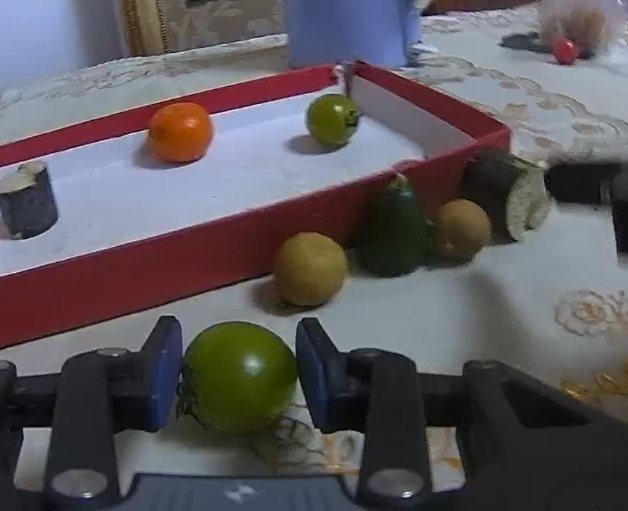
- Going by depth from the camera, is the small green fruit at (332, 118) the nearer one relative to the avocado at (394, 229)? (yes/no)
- No
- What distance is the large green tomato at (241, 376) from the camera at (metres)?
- Approx. 0.142 metres
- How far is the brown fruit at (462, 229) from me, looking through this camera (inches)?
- Approx. 8.7 inches
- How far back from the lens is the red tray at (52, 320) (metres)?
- Approx. 0.199 metres
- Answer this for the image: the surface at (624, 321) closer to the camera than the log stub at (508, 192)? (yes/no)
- Yes
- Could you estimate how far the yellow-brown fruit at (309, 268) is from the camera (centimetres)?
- Approx. 20.4 centimetres
